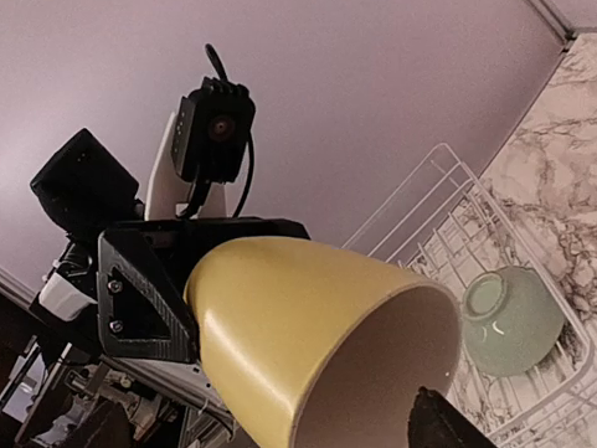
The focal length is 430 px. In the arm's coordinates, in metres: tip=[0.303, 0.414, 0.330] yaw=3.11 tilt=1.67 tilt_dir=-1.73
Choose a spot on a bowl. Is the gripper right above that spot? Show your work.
Bowl: pixel (513, 318)
Where the gripper would land: (290, 435)
Error right in the image ≈ 0.041 m
Error up in the image ≈ 0.209 m
Image right, in the arm's axes = (cos(yaw), sin(yaw)) = (cos(3.11), sin(3.11)) = (-1.000, 0.032)
Image up, in the arm's axes = (-sin(yaw), cos(yaw)) = (-0.032, -1.000)
Move = error right × image right + error up × image up = 0.041 × (-1.000, 0.032) + 0.209 × (-0.032, -1.000) = (-0.048, -0.208) m
New position = tip + move = (0.303, 0.414) + (-0.048, -0.208) = (0.255, 0.206) m
Distance to move = √((-0.048)² + (-0.208)²) = 0.213 m
Lined up (within 0.02 m)? 0.213 ≥ 0.02, so no
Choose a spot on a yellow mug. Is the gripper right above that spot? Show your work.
Yellow mug: pixel (323, 336)
Where the gripper would land: (290, 435)
Error right in the image ≈ 0.020 m
Error up in the image ≈ 0.017 m
Image right, in the arm's axes = (cos(yaw), sin(yaw)) = (cos(3.11), sin(3.11)) = (-1.000, 0.032)
Image up, in the arm's axes = (-sin(yaw), cos(yaw)) = (-0.032, -1.000)
Move = error right × image right + error up × image up = 0.020 × (-1.000, 0.032) + 0.017 × (-0.032, -1.000) = (-0.021, -0.016) m
New position = tip + move = (0.303, 0.414) + (-0.021, -0.016) = (0.282, 0.398) m
Distance to move = √((-0.021)² + (-0.016)²) = 0.026 m
Lined up (within 0.02 m)? 0.026 ≥ 0.02, so no
